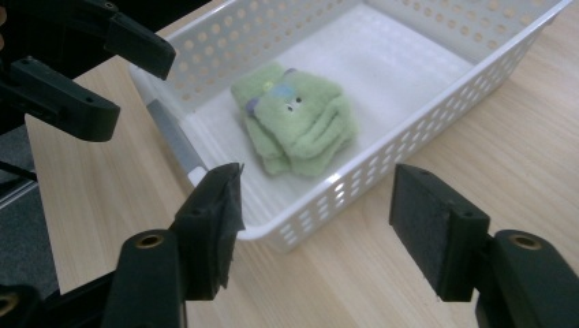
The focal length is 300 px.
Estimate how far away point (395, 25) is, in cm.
33.7
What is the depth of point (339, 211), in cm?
23.8
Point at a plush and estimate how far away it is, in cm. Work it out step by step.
Location: (294, 105)
Edge pixels: (251, 140), (343, 94)
Span in the image = sqrt((343 - 251)**2 + (140 - 94)**2) = 103 px
Actual span ~ 8.6 cm
Distance = focal length * actual span / span in the image = 300 * 8.6 / 103 = 25.0 cm
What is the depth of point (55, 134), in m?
0.354
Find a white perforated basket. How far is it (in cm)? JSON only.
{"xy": [417, 56], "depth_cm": 30.8}
